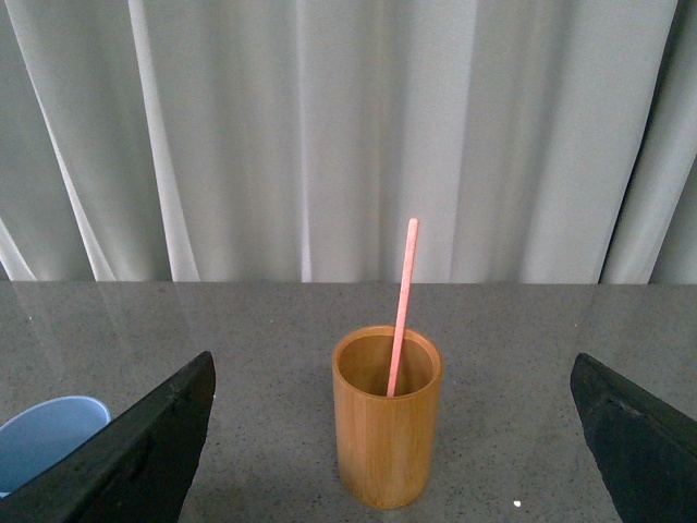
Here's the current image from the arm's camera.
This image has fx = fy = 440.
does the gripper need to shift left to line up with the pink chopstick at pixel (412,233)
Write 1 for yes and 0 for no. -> 0
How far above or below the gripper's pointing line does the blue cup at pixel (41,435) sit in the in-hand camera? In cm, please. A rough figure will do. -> Target offset 19 centimeters down.
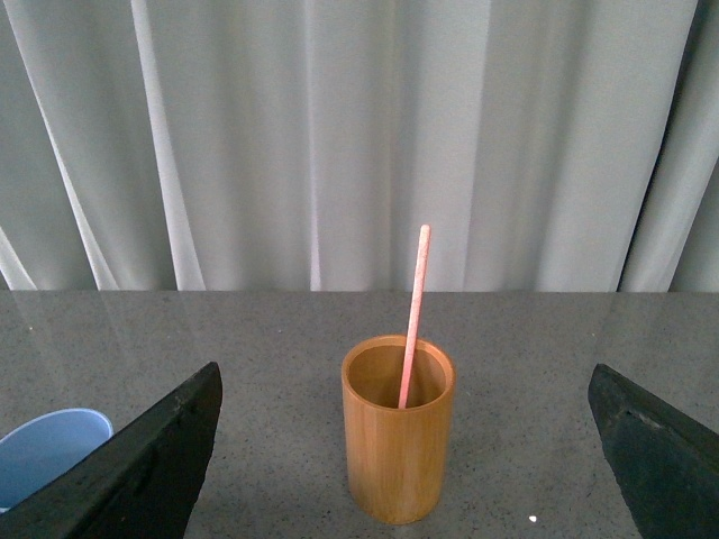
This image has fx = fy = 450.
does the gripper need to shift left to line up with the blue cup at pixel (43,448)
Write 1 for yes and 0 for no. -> 1
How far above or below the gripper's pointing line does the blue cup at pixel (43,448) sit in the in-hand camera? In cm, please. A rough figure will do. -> Target offset 19 centimeters down.
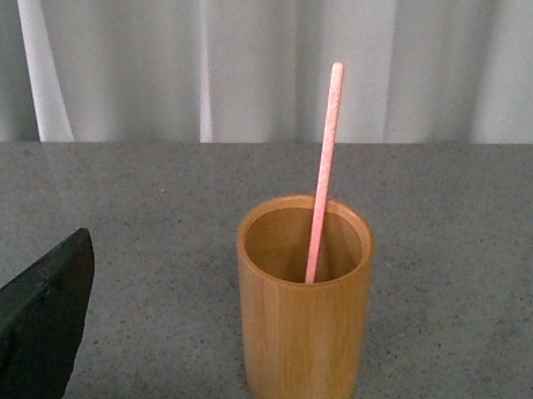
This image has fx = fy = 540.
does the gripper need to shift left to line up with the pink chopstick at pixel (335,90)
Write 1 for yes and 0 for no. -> 0
